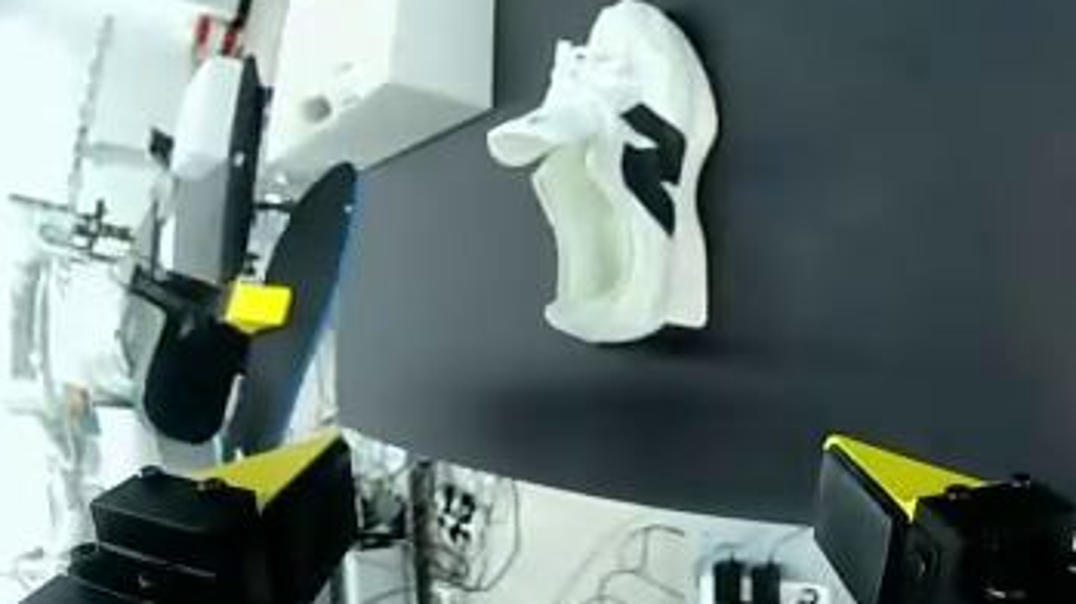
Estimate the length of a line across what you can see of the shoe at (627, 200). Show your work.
Actual size ~ 23.1 cm
Edge pixels: (576, 46), (668, 321)
Size in the image = sqrt((668 - 576)**2 + (321 - 46)**2) = 290 px
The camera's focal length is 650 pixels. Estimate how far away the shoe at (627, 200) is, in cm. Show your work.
Depth = focal length * actual size / size in the image = 650 * 23.1 / 290 = 51.8 cm
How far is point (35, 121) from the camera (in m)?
3.52
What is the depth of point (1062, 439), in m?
0.31
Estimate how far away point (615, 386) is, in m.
0.56
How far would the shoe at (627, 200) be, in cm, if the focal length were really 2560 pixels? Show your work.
Depth = focal length * actual size / size in the image = 2560 * 23.1 / 290 = 203.9 cm
